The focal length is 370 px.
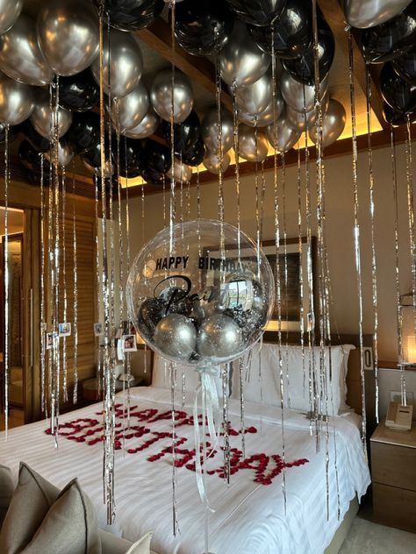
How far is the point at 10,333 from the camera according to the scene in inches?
163

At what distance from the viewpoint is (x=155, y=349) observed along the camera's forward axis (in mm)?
1222

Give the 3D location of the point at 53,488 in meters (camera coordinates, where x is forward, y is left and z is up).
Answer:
(1.27, 0.53, -0.72)

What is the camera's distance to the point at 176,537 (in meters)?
1.35

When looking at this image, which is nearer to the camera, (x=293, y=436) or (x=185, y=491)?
(x=185, y=491)

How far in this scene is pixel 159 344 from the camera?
1.15 m

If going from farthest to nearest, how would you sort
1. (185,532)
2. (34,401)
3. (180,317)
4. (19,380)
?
(19,380) > (34,401) > (185,532) > (180,317)

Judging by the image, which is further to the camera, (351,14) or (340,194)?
(340,194)

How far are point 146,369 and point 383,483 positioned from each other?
7.67 ft

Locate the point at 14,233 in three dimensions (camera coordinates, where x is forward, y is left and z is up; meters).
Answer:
(4.61, 2.38, 0.53)

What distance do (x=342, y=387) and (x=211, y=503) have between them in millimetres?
1512

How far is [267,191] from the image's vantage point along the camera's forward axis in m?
3.32

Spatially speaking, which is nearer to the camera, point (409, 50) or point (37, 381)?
point (409, 50)

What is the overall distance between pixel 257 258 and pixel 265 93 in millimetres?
873

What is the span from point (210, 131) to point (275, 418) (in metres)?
1.92

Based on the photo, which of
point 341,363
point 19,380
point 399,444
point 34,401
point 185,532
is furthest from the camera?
point 19,380

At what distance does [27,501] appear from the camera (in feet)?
3.81

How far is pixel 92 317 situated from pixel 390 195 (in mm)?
3176

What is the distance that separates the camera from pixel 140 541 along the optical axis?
96 centimetres

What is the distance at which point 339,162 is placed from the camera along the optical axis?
3.05 metres

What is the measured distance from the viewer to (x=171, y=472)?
187 cm

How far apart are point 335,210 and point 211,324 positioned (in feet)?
7.53

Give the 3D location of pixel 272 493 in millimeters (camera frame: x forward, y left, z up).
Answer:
(1621, -280, -937)
